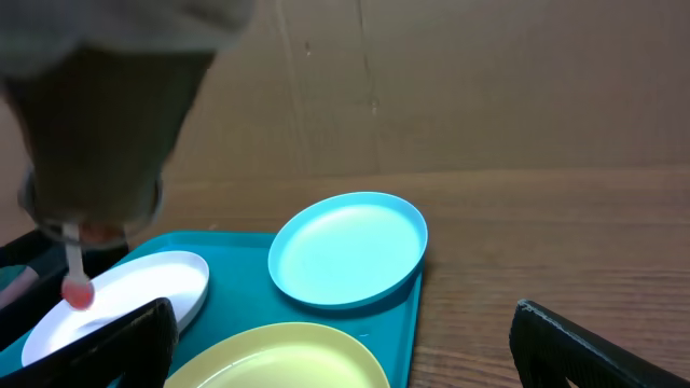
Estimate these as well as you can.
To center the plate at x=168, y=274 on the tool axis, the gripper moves 0.22m left and 0.21m down.
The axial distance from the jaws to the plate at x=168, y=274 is 0.28m.
